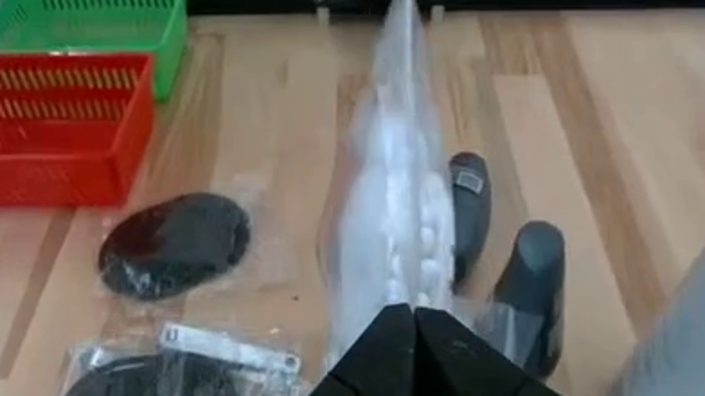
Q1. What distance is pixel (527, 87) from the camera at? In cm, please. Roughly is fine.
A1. Depth: 49cm.

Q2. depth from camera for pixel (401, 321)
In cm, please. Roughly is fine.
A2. The depth is 10cm.

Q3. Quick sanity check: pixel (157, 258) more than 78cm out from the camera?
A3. no

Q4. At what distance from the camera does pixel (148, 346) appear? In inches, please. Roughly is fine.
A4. Looks like 13in.

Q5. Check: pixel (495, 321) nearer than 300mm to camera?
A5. yes

